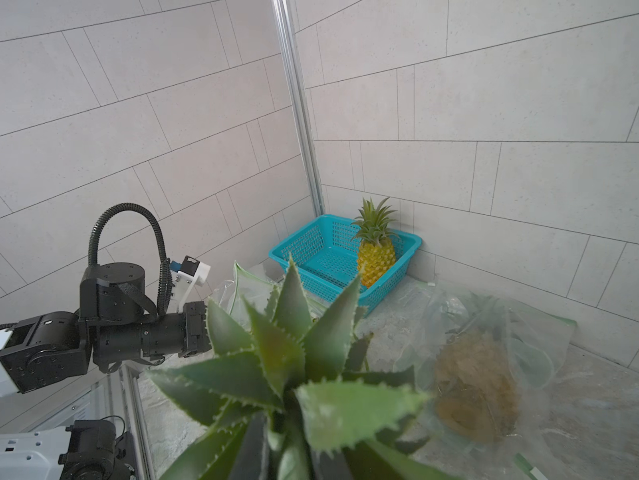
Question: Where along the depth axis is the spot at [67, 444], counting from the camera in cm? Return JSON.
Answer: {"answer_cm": 35.0}

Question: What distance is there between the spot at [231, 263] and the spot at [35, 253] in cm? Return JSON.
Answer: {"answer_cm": 44.7}

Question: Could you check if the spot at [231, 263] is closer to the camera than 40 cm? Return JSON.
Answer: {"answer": false}

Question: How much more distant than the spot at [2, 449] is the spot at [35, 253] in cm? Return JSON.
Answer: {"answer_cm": 19.3}

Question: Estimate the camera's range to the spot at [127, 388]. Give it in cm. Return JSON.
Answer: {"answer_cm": 61.1}

